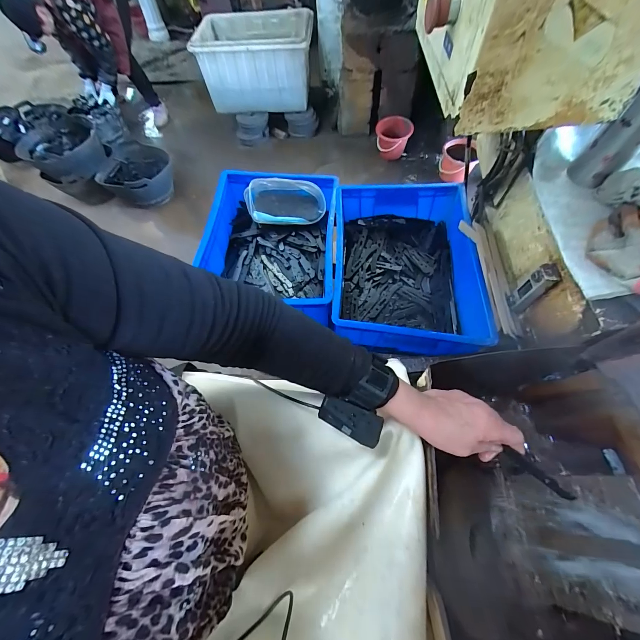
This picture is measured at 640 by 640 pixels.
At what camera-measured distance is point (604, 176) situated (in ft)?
1.550

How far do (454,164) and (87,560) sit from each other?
211.6 centimetres

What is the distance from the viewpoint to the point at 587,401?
399mm

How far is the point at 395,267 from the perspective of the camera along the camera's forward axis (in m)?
0.724

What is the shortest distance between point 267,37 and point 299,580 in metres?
2.212

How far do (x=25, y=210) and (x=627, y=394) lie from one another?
57.3 centimetres

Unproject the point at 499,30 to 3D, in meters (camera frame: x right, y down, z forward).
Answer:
(0.172, -0.277, 0.283)

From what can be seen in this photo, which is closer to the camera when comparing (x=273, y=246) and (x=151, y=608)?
(x=151, y=608)

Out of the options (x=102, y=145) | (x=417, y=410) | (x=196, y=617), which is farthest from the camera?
(x=102, y=145)

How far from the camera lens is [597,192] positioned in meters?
0.480

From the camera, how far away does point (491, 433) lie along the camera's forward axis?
32.3 cm

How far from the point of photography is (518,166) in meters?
0.548

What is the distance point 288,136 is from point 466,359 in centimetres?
201.9

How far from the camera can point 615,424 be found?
1.183 ft

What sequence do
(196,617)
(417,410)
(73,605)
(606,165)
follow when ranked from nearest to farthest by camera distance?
(73,605)
(196,617)
(417,410)
(606,165)

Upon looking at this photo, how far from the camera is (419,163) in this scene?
193.0cm

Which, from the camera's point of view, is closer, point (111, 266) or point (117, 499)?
point (117, 499)

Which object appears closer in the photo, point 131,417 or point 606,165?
point 131,417

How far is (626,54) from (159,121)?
2717mm

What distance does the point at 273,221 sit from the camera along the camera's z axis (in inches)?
30.07

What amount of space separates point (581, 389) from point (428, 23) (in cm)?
50.9

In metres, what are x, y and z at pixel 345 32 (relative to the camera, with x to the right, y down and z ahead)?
(0.137, -1.537, 1.578)

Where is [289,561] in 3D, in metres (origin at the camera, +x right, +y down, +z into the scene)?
(-0.034, 0.266, 0.325)
